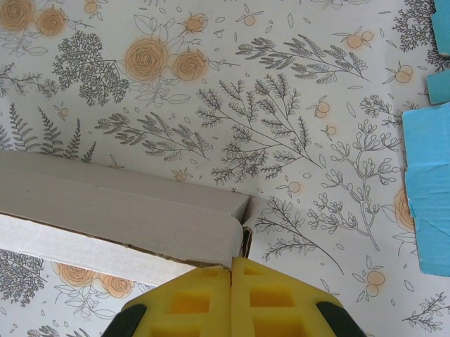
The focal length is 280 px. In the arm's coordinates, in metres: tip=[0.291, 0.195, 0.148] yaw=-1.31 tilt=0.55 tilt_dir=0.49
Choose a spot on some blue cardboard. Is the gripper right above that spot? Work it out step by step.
Blue cardboard: pixel (425, 126)
Spot straight below the gripper: (251, 226)
Gap right in the picture ~ 0.131 m
Gap up in the picture ~ 0.075 m
Picture right, in the arm's axes = (cos(yaw), sin(yaw)) = (cos(-1.31), sin(-1.31)) = (0.258, -0.966)
Picture up, in the arm's axes = (-sin(yaw), cos(yaw)) = (0.966, 0.258)
Move = gap right * picture right + gap up * picture up = 0.131 * (0.258, -0.966) + 0.075 * (0.966, 0.258) = (0.106, -0.107) m
Target = tip + move = (0.291, 0.195) + (0.106, -0.107) = (0.397, 0.088) m
Length of the move = sqrt(0.106**2 + (-0.107)**2) = 0.151 m
Lined up (within 0.02 m)? 0.151 >= 0.02, so no
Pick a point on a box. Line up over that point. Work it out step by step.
Box: pixel (144, 228)
Spot straight below the gripper: (251, 226)
Gap right in the picture ~ -0.030 m
Gap up in the picture ~ 0.015 m
Picture right, in the arm's axes = (cos(yaw), sin(yaw)) = (cos(-1.31), sin(-1.31)) = (0.258, -0.966)
Picture up, in the arm's axes = (-sin(yaw), cos(yaw)) = (0.966, 0.258)
Move = gap right * picture right + gap up * picture up = -0.030 * (0.258, -0.966) + 0.015 * (0.966, 0.258) = (0.007, 0.033) m
Target = tip + move = (0.291, 0.195) + (0.007, 0.033) = (0.298, 0.228) m
Length of the move = sqrt(0.007**2 + 0.033**2) = 0.034 m
Lined up to begin with (within 0.02 m)? 0.034 >= 0.02, so no
